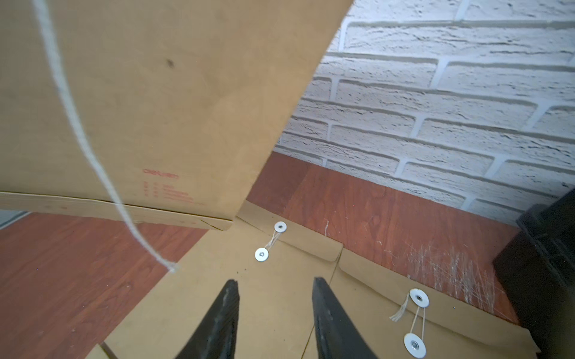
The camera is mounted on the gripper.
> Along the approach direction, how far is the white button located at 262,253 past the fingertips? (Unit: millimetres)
195 millimetres.
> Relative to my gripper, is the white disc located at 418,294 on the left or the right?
Right.
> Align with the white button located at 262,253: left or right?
Left.
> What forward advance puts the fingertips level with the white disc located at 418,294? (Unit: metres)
0.130 metres.
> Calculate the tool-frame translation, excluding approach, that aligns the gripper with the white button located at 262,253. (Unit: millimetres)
28 millimetres to the left, 181 millimetres down.
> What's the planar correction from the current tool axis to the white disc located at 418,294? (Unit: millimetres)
204 millimetres to the right, 189 millimetres down.
